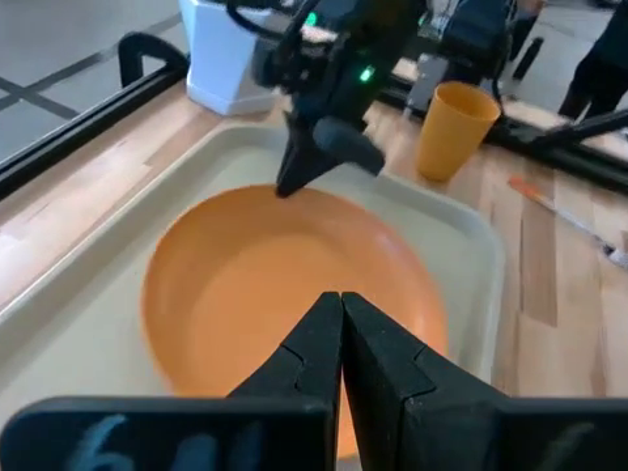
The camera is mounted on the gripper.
the point at 246,174 distance from lens: 49 centimeters
the point at 105,39 vs the point at 382,183 nearer camera: The point at 382,183
depth reading for the point at 128,177: 45 centimeters
the point at 472,52 vs the point at 525,49 farther: The point at 525,49
the point at 415,232 depth: 48 centimeters
spatial distance the point at 415,232 to the point at 525,49: 323 centimeters
